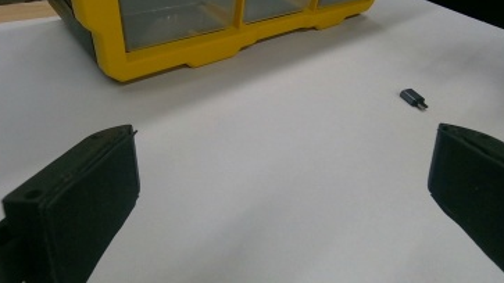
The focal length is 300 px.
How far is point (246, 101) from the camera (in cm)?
25.7
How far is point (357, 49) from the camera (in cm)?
36.8
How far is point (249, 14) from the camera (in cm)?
31.1
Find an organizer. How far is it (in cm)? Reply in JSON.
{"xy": [161, 9], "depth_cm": 24.1}
